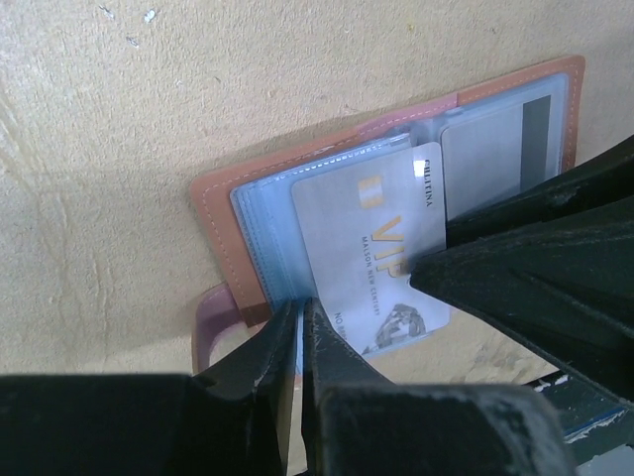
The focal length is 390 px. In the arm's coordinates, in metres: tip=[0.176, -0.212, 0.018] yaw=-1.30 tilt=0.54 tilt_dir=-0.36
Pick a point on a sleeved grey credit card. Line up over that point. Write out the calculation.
Sleeved grey credit card: at (370, 215)
Where the gripper would land: (294, 295)
Error right in the picture ≈ 0.025 m
Error up in the picture ≈ 0.035 m
Picture right, in the arm's axes = (cos(yaw), sin(yaw)) = (cos(-1.30), sin(-1.30)) = (0.267, -0.964)
Picture up, in the arm's axes = (-sin(yaw), cos(yaw)) = (0.964, 0.267)
Move = error right × picture right + error up × picture up = 0.025 × (0.267, -0.964) + 0.035 × (0.964, 0.267) = (0.040, -0.015) m
Goal = tip + move = (0.176, -0.212) + (0.040, -0.015) = (0.216, -0.227) m
Length of the move = √(0.040² + (-0.015)²) = 0.043 m
Lined up already (within 0.02 m)? 0.043 ≥ 0.02, so no
